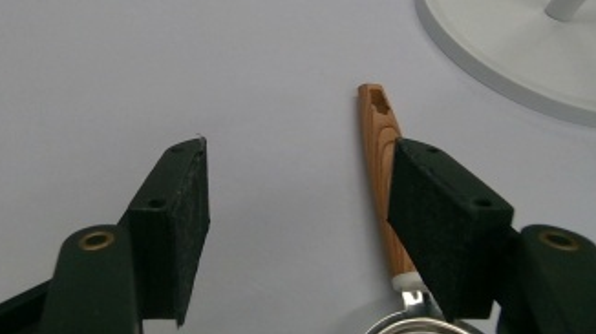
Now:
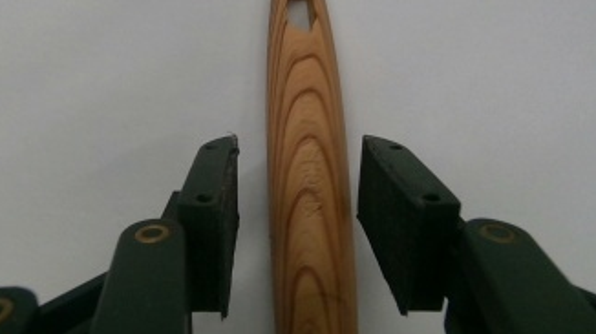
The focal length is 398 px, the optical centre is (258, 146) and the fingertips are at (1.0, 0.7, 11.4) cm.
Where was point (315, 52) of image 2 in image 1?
[391, 124]
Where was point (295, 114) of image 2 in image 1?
[384, 160]
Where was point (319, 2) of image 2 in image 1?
[388, 103]
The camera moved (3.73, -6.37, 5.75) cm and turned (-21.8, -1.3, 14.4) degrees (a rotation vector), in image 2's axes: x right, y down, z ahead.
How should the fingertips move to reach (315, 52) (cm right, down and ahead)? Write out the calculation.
In image 1: (391, 124)
Lens distortion: small
With the camera's turn undone = (391, 124) rotated by (21.8, 1.3, -14.4) degrees = (386, -79)
Parallax in y = -79 - 52 = -131 px
Pixels from centre = -79 - 146 = -225 px
Depth = (focal length * move down - pixels from centre * move ahead) / parallax = (398 * (-6.37) - (-225) * 5.75) / (-131) = (-2535.26 - (-1293.75)) / (-131) = -1241.51 / (-131) = 9.5 cm
Right of the camera = (x - centre x) * depth / focal length = (315 - 258) * 9.5 / 398 = 1.4 cm
Down from the camera = (y - centre y) * depth / focal length = (52 - 146) * 9.5 / 398 = -2.2 cm
From the fingertips = (right, down, depth) - fingertips = (1.4, -2.2, 9.5) - (1.0, 0.7, 11.4) = (0.4, -2.9, -1.9) cm
If I closed now, would that point be between the fingertips? no
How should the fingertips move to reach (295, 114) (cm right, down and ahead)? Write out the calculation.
In image 1: (384, 160)
Lens distortion: small
With the camera's turn undone = (384, 160) rotated by (21.8, 1.3, -14.4) degrees = (384, -33)
Parallax in y = -33 - 114 = -147 px
Pixels from centre = -33 - 146 = -179 px
Depth = (focal length * move down - pixels from centre * move ahead) / parallax = (398 * (-6.37) - (-179) * 5.75) / (-147) = (-2535.26 - (-1029.25)) / (-147) = -1506.01 / (-147) = 10.2 cm
Right of the camera = (x - centre x) * depth / focal length = (295 - 258) * 10.2 / 398 = 0.9 cm
Down from the camera = (y - centre y) * depth / focal length = (114 - 146) * 10.2 / 398 = -0.8 cm
From the fingertips = (right, down, depth) - fingertips = (0.9, -0.8, 10.2) - (1.0, 0.7, 11.4) = (-0.1, -1.5, -1.2) cm
If I closed now, would that point be between the fingertips? no
